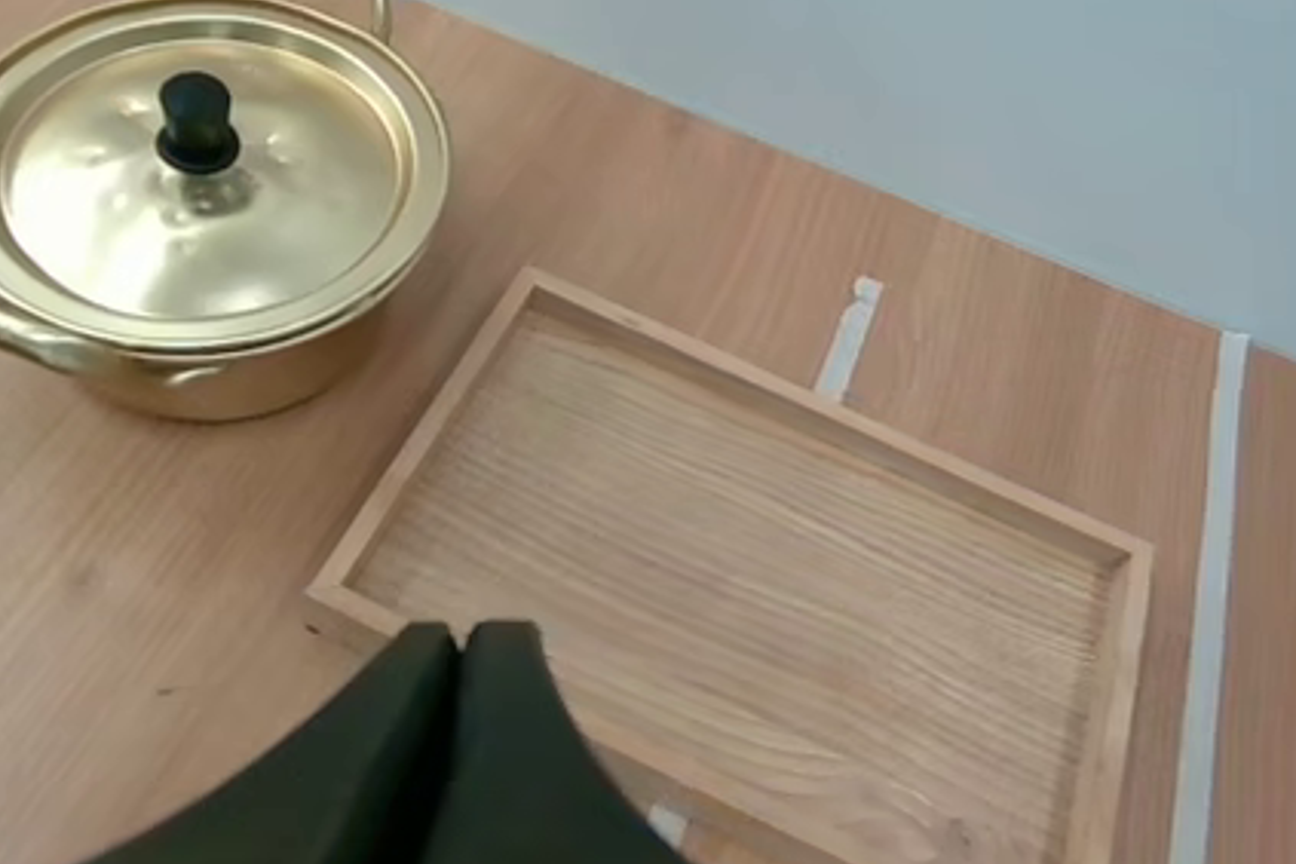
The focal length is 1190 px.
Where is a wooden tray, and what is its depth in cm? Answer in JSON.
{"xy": [856, 648], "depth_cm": 40.9}
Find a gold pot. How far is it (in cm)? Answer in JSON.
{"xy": [188, 185], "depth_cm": 39.4}
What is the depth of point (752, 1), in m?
0.514
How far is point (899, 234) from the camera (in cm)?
54.4
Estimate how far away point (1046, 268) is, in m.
0.545
